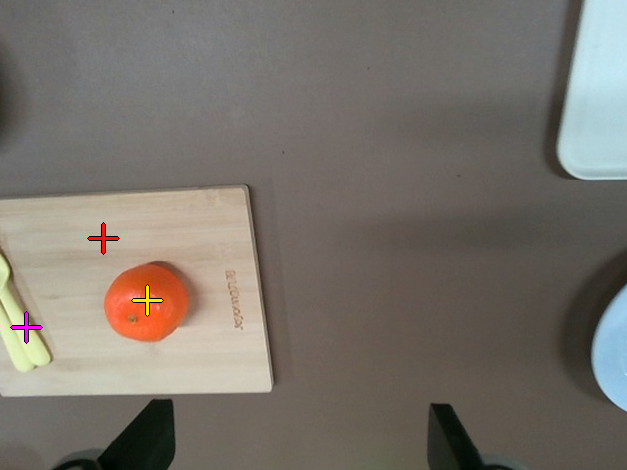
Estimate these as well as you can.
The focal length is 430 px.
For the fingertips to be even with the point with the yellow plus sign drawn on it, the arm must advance 23.6 cm.
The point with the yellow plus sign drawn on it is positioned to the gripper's left.
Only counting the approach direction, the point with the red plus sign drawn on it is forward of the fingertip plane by 27.5 cm.
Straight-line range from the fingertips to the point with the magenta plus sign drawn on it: 44.2 cm.
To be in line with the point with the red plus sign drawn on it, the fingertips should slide 21.8 cm left.
